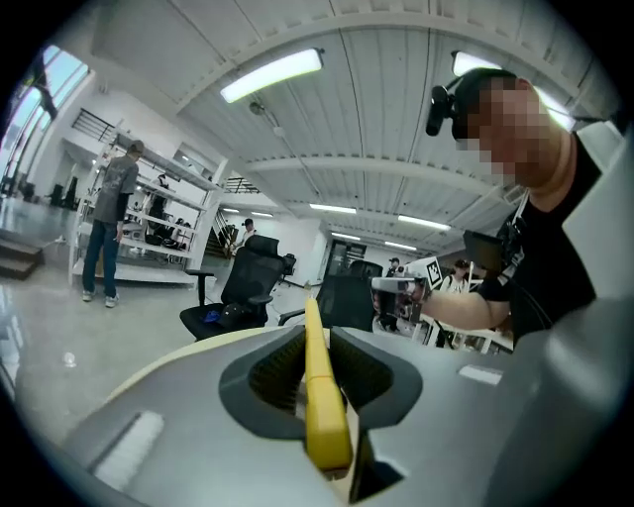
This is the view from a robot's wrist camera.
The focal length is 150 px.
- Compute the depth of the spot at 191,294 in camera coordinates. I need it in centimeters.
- around 199.1 cm
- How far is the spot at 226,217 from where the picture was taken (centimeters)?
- around 683.3 cm
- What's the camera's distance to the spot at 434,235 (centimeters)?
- around 404.8 cm
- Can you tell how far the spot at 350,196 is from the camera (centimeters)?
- around 361.0 cm
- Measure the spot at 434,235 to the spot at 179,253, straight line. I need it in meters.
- around 6.369 m
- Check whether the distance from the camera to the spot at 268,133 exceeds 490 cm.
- no
